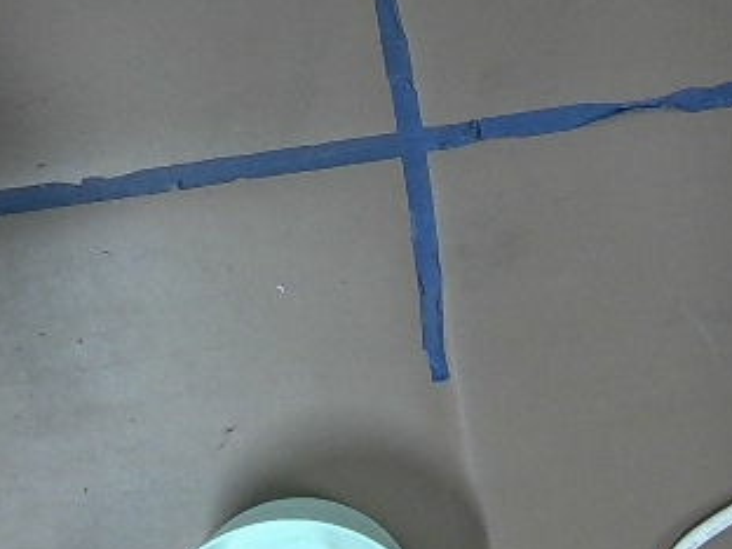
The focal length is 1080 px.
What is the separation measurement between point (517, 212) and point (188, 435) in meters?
0.166

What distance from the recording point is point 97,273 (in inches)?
17.56

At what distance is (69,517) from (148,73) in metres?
0.192

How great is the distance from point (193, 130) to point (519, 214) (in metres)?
0.133

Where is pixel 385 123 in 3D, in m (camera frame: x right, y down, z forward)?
(0.008, -0.060, 0.427)

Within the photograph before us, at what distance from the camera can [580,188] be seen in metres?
0.431

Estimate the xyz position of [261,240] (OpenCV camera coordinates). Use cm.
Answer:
(-4.2, -1.4, 44.0)

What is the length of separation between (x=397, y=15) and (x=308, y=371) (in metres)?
0.150

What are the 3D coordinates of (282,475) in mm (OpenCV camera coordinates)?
(-35, 85, 466)

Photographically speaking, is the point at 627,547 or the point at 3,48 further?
the point at 627,547

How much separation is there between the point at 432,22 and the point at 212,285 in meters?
0.137

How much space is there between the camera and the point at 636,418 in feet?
1.491

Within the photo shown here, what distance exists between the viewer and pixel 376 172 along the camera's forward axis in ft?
1.417

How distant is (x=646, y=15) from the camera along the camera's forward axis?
41.3 centimetres

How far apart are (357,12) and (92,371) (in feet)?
0.599

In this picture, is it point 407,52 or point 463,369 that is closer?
point 407,52

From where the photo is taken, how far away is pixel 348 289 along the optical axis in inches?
17.49

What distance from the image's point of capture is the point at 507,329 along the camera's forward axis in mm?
447

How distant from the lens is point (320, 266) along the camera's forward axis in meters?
0.442

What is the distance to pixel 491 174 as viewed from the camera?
43.0cm
